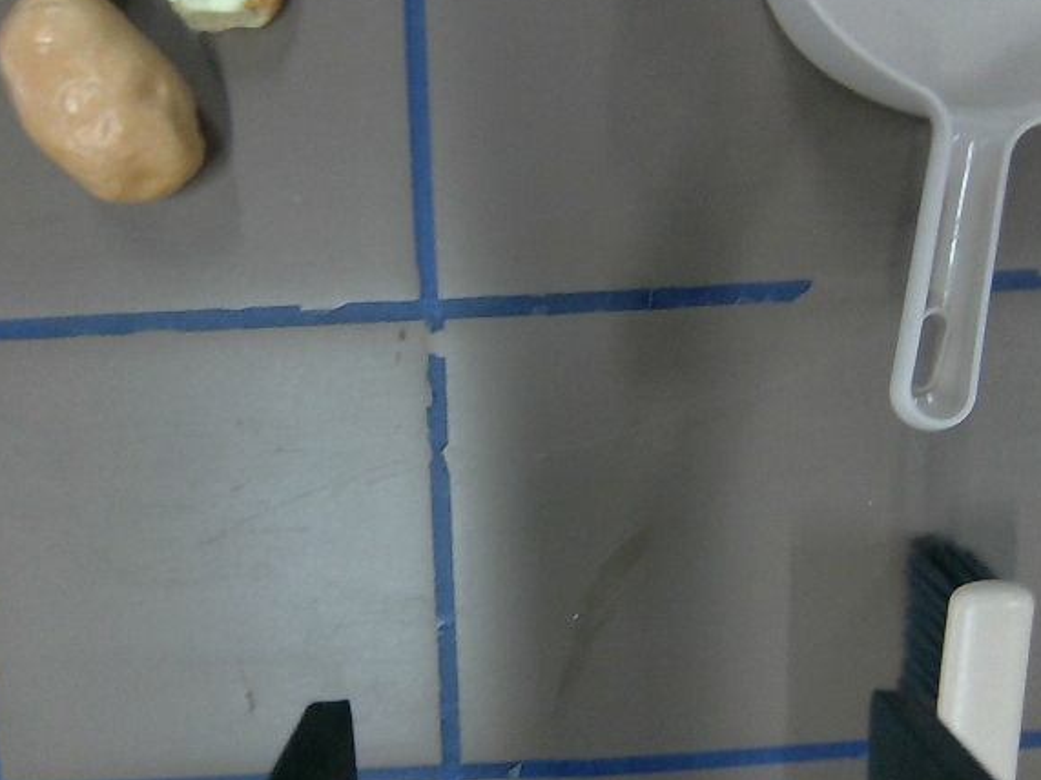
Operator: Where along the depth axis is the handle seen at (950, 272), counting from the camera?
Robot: 0.34m
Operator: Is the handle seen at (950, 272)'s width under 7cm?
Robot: yes
